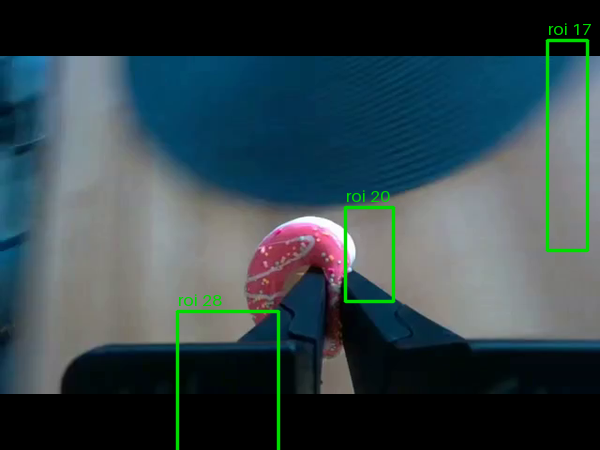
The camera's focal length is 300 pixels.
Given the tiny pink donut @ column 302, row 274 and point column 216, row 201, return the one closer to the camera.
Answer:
The tiny pink donut @ column 302, row 274
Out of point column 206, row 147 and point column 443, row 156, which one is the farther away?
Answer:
Point column 206, row 147
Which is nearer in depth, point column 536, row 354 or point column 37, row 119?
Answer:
Point column 536, row 354
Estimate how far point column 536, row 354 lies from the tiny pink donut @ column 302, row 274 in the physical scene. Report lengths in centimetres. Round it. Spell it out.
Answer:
Seven centimetres
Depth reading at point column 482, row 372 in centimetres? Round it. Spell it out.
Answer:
Four centimetres
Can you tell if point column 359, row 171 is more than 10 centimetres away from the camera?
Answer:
Yes
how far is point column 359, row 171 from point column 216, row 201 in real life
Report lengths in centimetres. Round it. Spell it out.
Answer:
Nine centimetres
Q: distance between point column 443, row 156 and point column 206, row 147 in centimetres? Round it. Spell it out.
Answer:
Fifteen centimetres
